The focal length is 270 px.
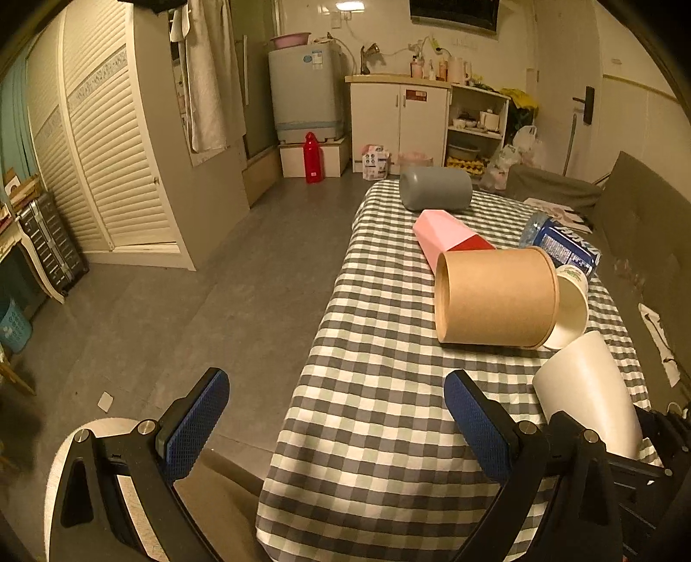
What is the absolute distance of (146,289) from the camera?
1065 mm

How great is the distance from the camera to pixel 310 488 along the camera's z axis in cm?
13.2

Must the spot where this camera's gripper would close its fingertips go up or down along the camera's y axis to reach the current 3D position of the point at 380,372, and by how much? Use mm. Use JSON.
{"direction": "down", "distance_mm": 22}

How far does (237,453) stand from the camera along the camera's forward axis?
58.5 centimetres

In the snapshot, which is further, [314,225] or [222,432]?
[314,225]

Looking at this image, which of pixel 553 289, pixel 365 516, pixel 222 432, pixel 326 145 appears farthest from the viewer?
pixel 326 145

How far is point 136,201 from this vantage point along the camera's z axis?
92.2cm

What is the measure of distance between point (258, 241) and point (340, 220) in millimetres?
444

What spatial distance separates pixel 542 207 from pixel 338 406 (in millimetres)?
1182

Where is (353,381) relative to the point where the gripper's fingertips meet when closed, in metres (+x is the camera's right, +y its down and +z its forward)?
(0.013, 0.028, 0.058)

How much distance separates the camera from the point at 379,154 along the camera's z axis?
167.0 centimetres

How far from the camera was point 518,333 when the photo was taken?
0.518ft

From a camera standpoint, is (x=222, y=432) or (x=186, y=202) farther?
(x=186, y=202)

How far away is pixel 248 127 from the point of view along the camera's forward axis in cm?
138.4

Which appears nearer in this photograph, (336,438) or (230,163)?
(336,438)

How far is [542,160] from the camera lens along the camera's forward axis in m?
1.313

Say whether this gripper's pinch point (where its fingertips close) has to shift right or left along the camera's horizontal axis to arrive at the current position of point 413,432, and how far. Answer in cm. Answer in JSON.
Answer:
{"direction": "right", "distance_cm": 5.2}

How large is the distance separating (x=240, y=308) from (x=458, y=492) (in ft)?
3.076

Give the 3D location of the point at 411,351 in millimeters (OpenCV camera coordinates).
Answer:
(61, 45, 204)

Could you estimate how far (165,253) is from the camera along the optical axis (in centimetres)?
110.2

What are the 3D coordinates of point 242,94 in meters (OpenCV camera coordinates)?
(-0.566, -1.216, 1.193)

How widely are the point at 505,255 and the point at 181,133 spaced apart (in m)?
1.221

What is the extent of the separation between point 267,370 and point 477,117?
222.7cm

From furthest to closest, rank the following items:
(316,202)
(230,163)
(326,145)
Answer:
(326,145)
(316,202)
(230,163)

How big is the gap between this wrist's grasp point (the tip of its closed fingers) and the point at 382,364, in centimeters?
7.7

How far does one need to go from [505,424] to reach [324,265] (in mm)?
1070

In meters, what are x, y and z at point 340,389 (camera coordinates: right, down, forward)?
(0.003, 0.068, 0.184)
